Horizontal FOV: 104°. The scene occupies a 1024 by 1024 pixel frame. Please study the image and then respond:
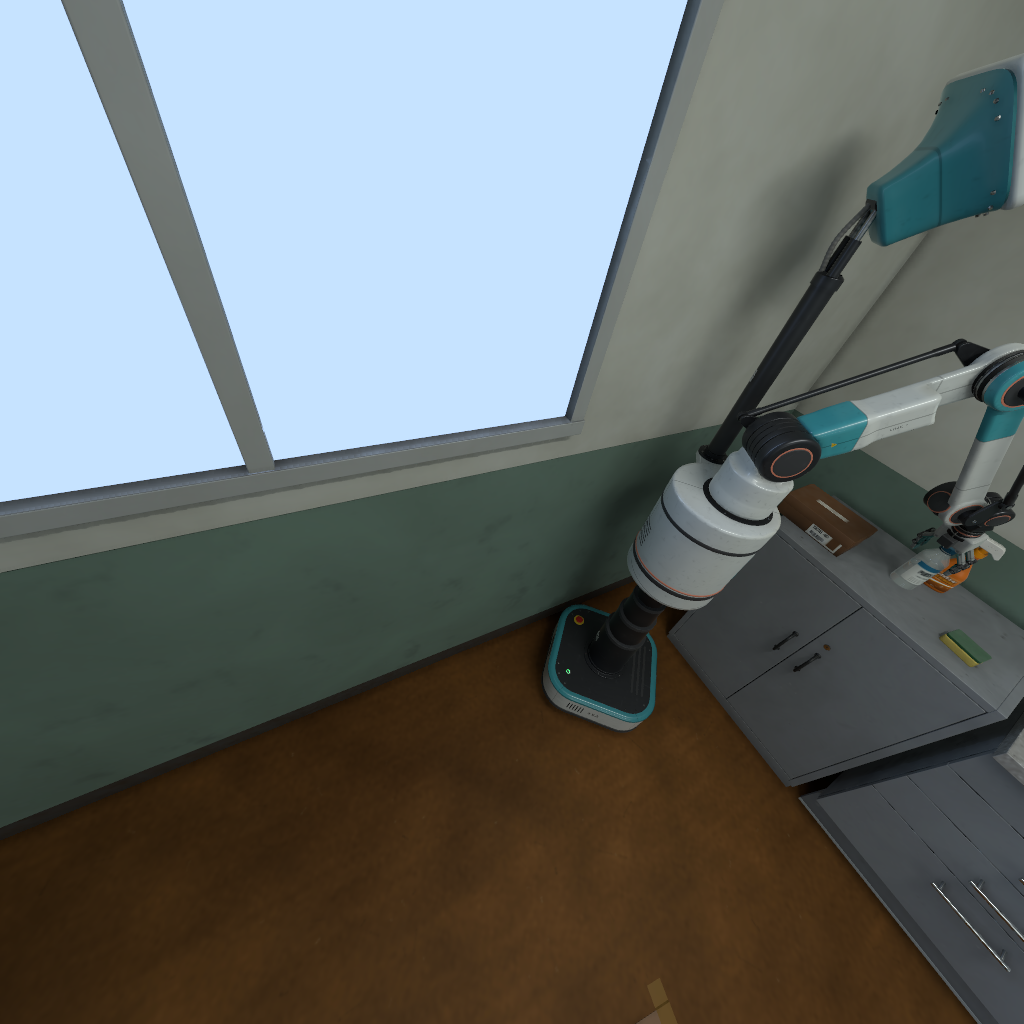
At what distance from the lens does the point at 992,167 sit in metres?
0.637

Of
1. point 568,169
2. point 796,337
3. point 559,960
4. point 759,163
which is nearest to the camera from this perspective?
point 568,169

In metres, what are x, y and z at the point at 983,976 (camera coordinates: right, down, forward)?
(1.404, 1.383, 1.179)

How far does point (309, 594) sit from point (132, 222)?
845 millimetres

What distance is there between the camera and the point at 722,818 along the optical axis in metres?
1.557

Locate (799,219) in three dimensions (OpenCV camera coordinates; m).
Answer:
(0.708, -0.720, 0.975)

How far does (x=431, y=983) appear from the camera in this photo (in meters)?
1.149

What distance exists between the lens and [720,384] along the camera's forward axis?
1.317 meters

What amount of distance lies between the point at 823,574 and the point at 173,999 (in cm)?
226.7

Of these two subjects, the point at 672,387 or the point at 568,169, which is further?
the point at 672,387

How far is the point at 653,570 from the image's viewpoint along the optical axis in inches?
45.64

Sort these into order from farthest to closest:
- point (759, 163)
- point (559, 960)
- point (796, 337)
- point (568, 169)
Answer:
1. point (559, 960)
2. point (796, 337)
3. point (759, 163)
4. point (568, 169)

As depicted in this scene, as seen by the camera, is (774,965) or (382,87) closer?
(382,87)

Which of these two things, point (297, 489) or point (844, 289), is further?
point (844, 289)

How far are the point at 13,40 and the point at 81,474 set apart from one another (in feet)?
1.685

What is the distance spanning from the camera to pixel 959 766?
43.94 inches

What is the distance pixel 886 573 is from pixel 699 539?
0.898 metres

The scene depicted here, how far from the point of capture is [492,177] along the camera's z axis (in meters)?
0.613

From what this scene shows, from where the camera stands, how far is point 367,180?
0.548 metres

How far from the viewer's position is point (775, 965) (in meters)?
1.292

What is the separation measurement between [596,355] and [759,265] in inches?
20.62

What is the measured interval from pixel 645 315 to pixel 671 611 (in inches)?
67.83

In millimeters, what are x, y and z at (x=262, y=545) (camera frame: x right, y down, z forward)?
(-566, 76, 899)
